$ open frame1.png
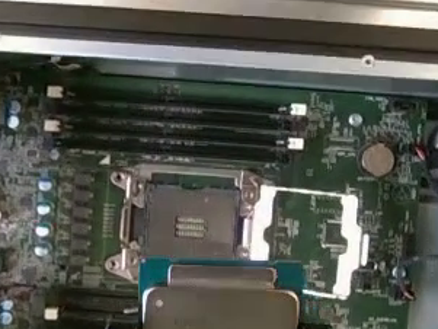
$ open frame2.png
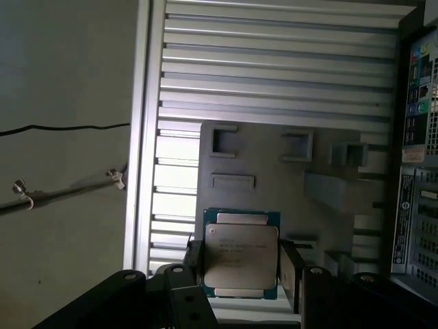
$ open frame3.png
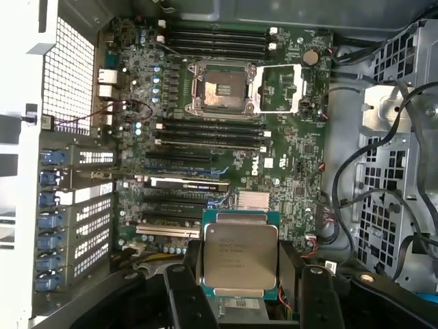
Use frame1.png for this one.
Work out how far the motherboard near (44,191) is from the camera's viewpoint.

35.8 centimeters

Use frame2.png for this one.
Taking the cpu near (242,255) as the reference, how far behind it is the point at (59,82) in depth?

104.6 centimeters

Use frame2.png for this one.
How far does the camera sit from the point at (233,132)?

35.0 centimeters

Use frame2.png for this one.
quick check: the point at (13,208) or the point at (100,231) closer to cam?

the point at (13,208)

